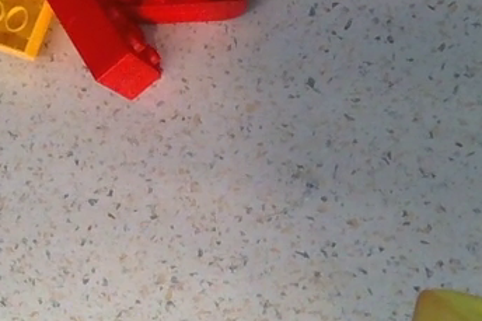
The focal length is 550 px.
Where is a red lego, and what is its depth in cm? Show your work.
Position in the image: (111, 46)
Opposite edges: (75, 44), (121, 12)
Size in pixels = √((121 - 75)² + (44 - 12)²) = 56 px
Physical size ≈ 2.4 cm
Depth = focal length · physical size / size in pixels = 550 · 2.4 / 56 = 23.6 cm
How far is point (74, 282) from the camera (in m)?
0.245
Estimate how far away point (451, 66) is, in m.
0.206
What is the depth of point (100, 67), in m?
0.228
